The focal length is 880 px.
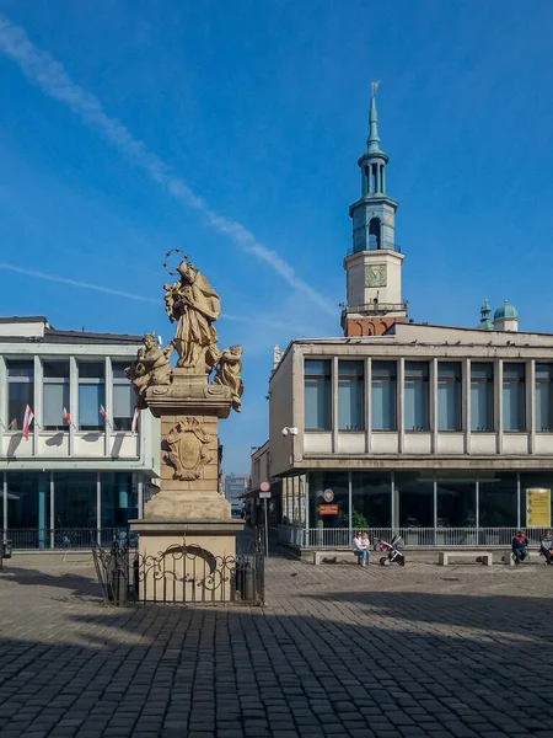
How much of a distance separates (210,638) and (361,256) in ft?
212

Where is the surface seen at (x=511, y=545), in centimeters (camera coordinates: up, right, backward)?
(-669, 892, -3331)

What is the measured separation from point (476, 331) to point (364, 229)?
3649 cm

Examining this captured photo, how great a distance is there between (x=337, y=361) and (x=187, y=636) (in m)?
23.0

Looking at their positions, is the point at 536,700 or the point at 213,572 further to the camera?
the point at 213,572

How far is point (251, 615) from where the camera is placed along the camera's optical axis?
15.6 m

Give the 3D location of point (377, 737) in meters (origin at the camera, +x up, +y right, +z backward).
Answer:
(-3.16, 0.87, -7.55)

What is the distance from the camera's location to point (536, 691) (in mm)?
9344

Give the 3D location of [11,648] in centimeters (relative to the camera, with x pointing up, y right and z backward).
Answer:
(-381, -361, -1198)

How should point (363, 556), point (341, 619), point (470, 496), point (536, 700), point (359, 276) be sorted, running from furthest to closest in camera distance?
point (359, 276) > point (470, 496) > point (363, 556) > point (341, 619) > point (536, 700)

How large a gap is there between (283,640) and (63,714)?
16.6 feet

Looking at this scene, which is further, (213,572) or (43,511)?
(43,511)

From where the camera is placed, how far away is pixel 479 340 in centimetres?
4141

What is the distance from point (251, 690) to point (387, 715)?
1.69 meters

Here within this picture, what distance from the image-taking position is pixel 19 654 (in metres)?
11.5

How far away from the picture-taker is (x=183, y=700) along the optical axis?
351 inches

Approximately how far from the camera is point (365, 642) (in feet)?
42.0

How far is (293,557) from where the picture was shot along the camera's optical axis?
35.0m

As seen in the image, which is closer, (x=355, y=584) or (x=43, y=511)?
(x=355, y=584)

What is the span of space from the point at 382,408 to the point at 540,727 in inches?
1112

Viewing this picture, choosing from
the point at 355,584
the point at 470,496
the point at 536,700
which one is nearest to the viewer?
the point at 536,700

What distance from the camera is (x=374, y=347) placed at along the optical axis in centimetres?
3553

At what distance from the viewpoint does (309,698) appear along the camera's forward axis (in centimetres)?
906
